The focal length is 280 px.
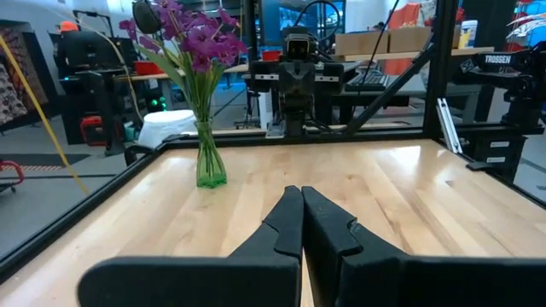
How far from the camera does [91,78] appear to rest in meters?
3.419

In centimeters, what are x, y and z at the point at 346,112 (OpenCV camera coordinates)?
(31.2, -18.9, 120.5)

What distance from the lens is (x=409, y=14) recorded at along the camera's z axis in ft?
10.089

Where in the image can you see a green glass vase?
(211, 158)

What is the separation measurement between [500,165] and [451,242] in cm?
55.1

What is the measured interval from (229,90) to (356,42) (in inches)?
122.96

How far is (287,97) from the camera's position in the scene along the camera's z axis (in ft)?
2.350

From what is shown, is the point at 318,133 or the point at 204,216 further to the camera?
the point at 318,133

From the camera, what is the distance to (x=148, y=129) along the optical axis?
2.362 m

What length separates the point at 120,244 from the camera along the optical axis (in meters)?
0.392

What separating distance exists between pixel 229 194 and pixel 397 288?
19.52 inches

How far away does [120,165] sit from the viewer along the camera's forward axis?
3195mm

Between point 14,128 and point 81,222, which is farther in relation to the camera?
point 14,128

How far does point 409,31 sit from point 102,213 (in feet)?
9.008

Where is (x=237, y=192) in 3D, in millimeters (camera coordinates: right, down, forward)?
(-71, 68, 521)

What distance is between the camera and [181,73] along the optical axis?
17.78 inches

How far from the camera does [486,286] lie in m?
0.035

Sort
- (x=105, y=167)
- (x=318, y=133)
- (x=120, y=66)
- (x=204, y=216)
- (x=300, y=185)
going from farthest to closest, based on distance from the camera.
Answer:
(x=120, y=66)
(x=105, y=167)
(x=318, y=133)
(x=300, y=185)
(x=204, y=216)
